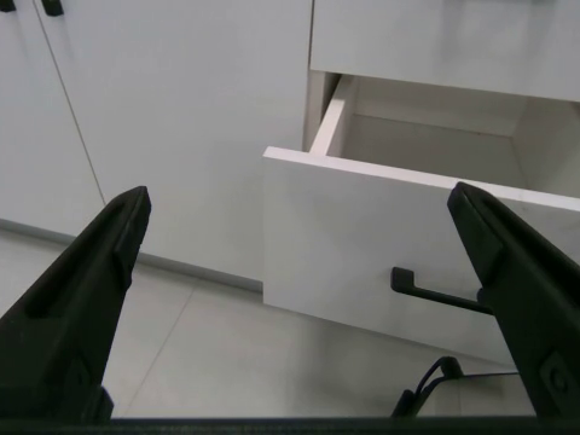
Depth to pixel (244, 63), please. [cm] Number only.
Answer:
50.6
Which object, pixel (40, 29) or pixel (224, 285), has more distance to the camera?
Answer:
pixel (224, 285)
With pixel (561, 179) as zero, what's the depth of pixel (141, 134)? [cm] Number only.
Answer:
8.9
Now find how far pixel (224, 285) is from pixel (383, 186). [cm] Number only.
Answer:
58.5
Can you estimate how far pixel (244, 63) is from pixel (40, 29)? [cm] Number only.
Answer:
30.4
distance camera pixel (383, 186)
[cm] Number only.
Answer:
33.4
